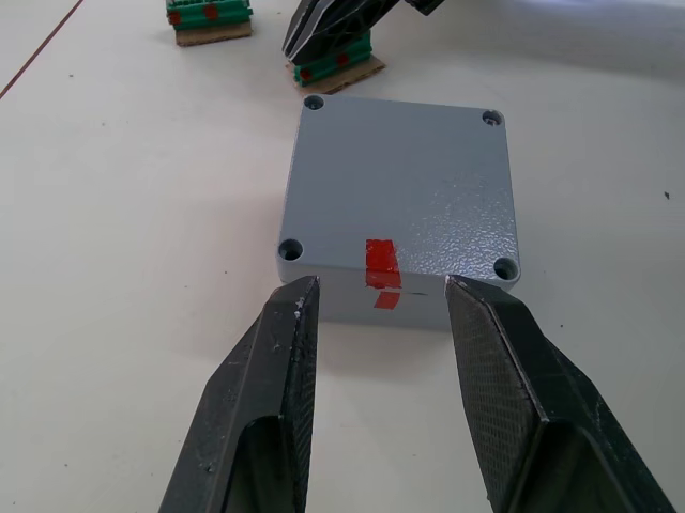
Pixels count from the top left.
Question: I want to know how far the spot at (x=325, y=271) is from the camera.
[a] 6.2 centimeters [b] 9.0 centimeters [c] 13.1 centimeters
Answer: [c]

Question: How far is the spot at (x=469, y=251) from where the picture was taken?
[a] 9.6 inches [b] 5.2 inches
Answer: [b]

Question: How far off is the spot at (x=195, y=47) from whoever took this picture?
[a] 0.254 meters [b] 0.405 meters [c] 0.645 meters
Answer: [a]

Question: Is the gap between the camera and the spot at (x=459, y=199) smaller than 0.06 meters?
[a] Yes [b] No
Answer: [b]

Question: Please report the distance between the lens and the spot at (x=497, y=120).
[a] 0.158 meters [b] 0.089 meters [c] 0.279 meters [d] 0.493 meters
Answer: [a]

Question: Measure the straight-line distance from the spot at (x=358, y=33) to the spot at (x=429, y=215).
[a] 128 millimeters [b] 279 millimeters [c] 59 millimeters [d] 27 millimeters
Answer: [a]

